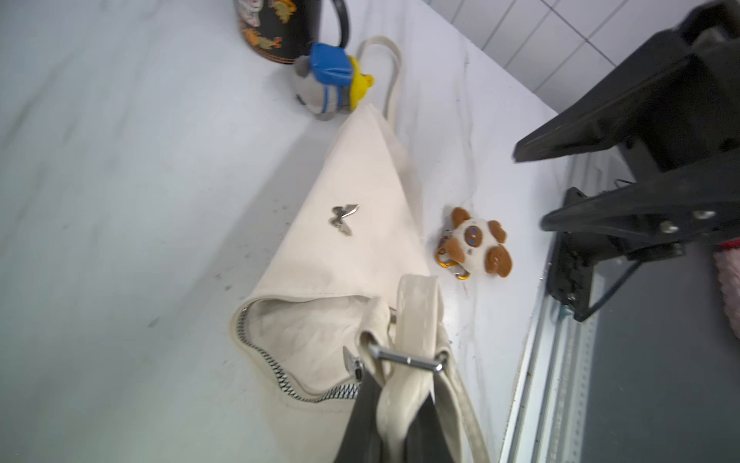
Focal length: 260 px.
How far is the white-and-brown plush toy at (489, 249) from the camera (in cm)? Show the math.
Real span ≈ 8.0 cm
Edges: (451, 235), (510, 257)
Span in the image = √((510 − 451)² + (257 − 235)²) = 63 px
Distance = focal length × real span / span in the image = 260 × 8.0 / 63 = 33.0 cm
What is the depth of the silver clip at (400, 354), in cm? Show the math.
Real span ≈ 2.3 cm
Edges: (368, 349), (445, 363)
Span in the image = √((445 − 368)² + (363 − 349)²) = 78 px
Distance = focal length × real span / span in the image = 260 × 2.3 / 78 = 7.7 cm
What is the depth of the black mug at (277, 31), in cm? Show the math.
Real span ≈ 9.0 cm
Edges: (241, 31), (318, 31)
Span in the image = 318 − 241 = 77 px
Distance = focal length × real span / span in the image = 260 × 9.0 / 77 = 30.4 cm
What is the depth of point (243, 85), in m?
0.305
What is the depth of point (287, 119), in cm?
31.2
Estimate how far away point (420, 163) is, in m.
0.362
